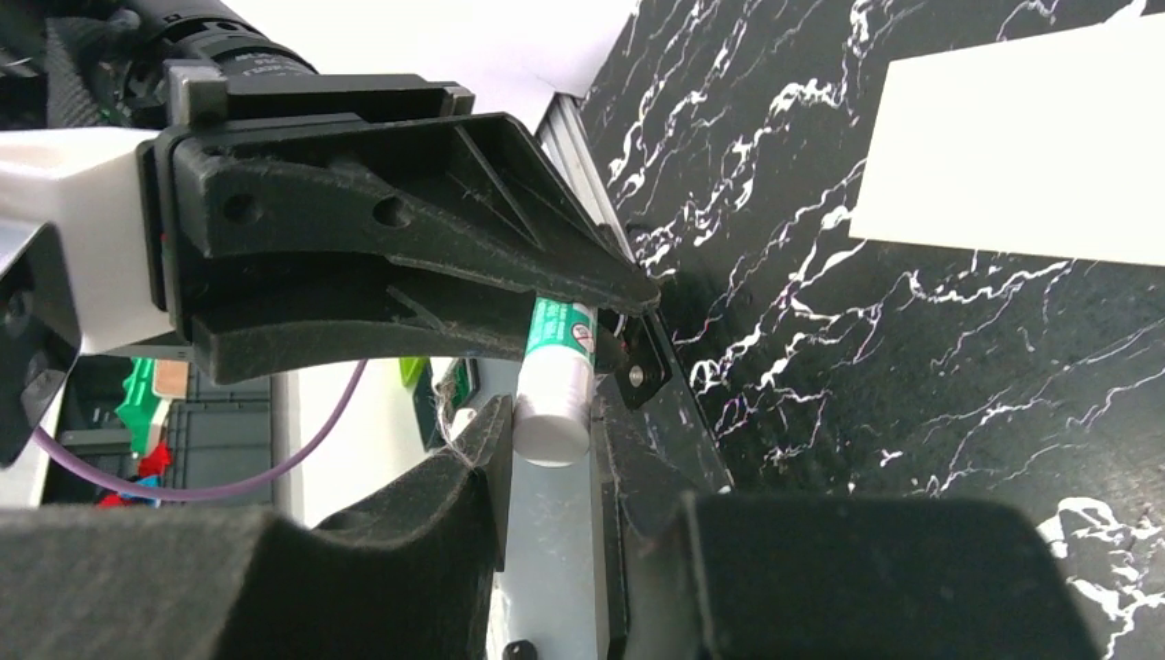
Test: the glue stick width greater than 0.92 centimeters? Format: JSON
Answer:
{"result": true}
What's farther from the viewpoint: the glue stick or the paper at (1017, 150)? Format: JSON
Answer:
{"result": "paper"}
